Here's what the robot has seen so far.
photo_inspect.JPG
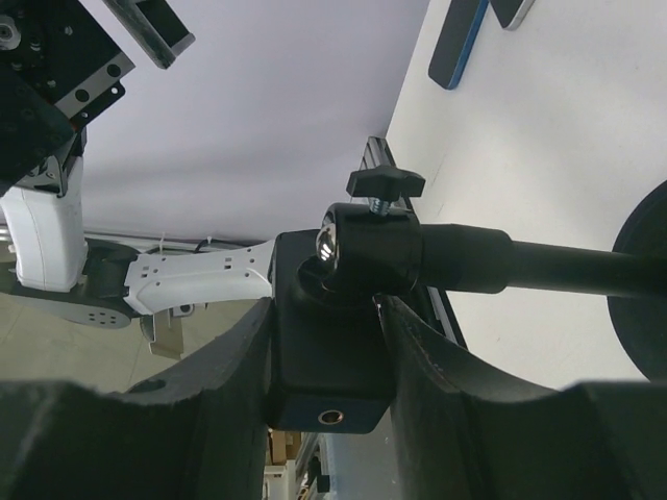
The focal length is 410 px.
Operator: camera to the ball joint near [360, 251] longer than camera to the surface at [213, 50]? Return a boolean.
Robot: false
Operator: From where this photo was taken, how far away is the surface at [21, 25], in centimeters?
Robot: 18.7 cm
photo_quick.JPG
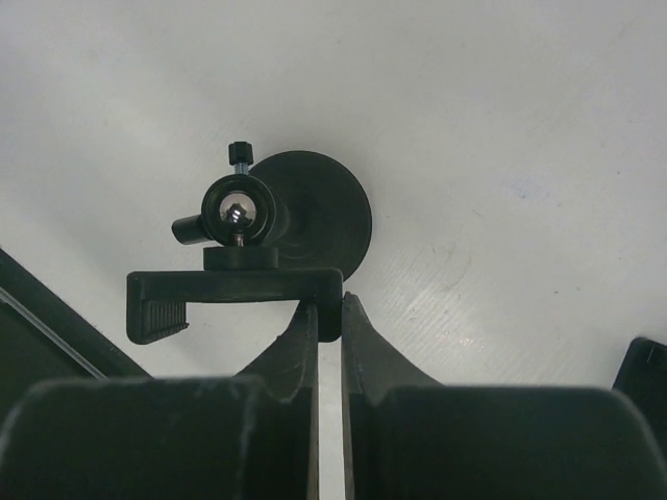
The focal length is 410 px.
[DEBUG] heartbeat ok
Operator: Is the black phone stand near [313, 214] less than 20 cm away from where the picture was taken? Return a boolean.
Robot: false
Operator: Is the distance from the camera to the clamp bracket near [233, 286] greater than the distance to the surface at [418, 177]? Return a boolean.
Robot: false
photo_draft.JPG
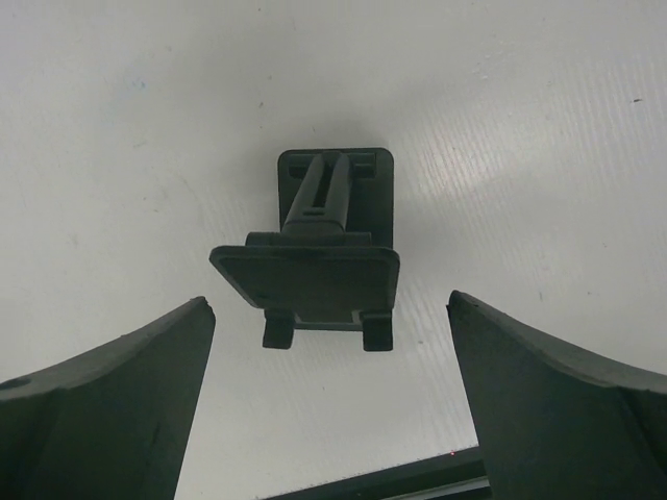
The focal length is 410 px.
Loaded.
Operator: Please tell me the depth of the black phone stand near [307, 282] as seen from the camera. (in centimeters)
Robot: 16.4 cm
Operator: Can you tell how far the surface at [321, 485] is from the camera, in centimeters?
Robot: 29.5 cm
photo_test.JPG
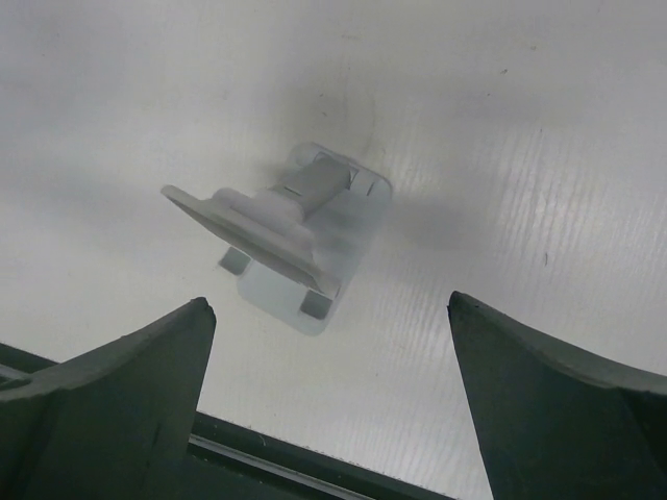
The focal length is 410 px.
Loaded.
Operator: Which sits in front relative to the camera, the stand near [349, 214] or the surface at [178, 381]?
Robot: the surface at [178, 381]
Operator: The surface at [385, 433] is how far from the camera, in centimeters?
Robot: 26.6 cm
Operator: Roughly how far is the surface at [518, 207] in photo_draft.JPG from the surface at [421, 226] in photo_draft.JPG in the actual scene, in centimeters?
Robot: 5.7 cm
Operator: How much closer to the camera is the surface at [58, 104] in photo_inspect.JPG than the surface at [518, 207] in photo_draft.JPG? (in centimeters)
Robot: 3.8 cm
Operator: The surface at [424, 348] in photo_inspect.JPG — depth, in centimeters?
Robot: 9.4 cm
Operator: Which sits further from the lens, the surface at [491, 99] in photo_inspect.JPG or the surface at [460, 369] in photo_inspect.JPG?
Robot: the surface at [491, 99] in photo_inspect.JPG
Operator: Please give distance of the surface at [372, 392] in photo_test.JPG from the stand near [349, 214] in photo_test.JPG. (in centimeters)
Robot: 11.6 cm
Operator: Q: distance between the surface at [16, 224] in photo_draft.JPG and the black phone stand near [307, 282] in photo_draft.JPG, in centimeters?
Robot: 24.6 cm
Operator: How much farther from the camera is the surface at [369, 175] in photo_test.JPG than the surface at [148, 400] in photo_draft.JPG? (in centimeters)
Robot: 13.9 cm
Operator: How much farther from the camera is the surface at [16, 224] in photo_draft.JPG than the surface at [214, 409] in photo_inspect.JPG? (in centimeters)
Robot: 20.9 cm
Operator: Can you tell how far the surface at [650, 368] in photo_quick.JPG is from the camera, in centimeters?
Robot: 29.9 cm
